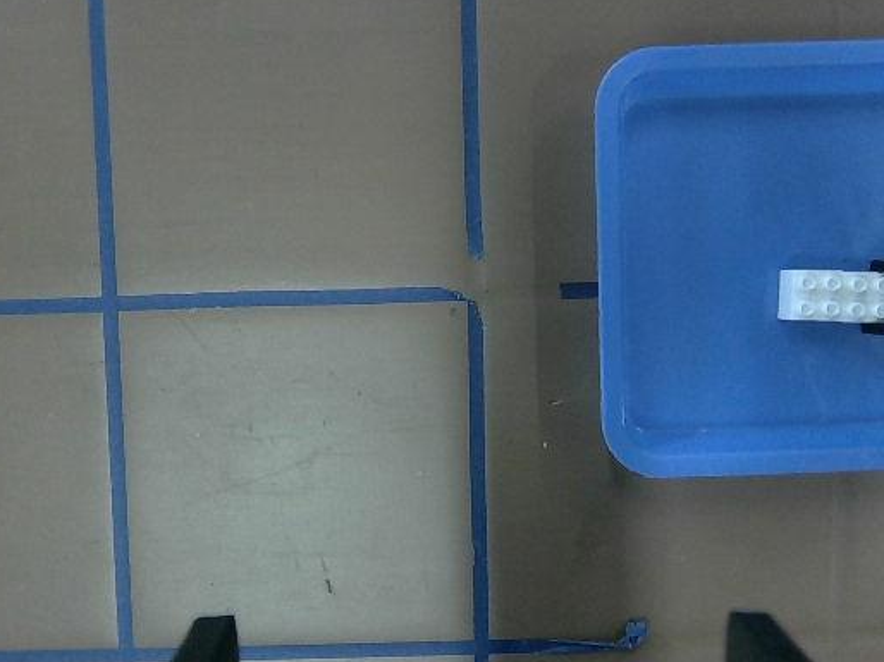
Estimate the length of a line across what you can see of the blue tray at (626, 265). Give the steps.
Real span ≈ 26.5 cm
Edges: (781, 43), (790, 473)
Apparent span = sqrt((790 - 781)^2 + (473 - 43)^2) = 430 px
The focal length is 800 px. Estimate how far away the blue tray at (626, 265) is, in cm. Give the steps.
Depth = focal length * real span / apparent span = 800 * 26.5 / 430 = 49.3 cm
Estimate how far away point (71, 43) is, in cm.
51.6
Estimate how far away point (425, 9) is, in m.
0.514
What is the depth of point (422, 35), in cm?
51.5
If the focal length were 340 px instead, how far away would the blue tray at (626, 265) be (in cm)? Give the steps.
Depth = focal length * real span / apparent span = 340 * 26.5 / 430 = 21.0 cm
